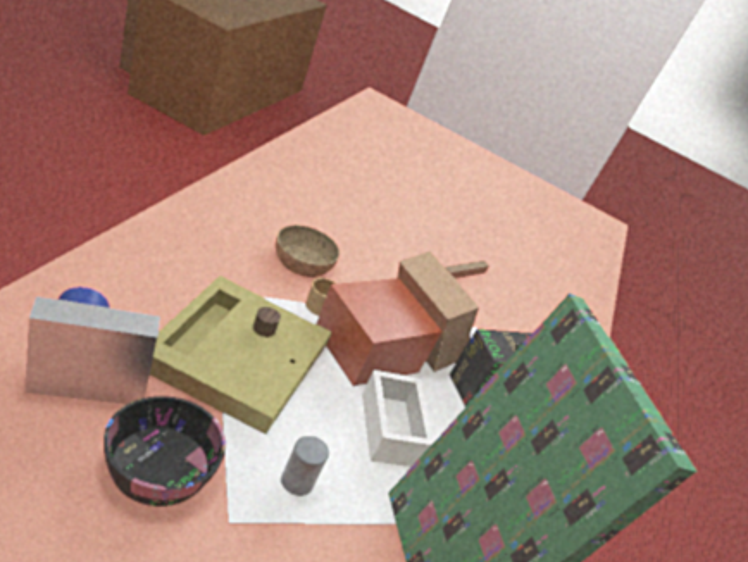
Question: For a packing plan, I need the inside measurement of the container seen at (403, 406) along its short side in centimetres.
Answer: 3.7 cm

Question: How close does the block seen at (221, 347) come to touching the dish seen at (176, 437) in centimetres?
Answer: 3.1 cm

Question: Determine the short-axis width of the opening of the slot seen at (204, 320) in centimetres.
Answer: 2.4 cm

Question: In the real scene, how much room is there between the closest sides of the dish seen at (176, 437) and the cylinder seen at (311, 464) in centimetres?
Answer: 4.9 cm

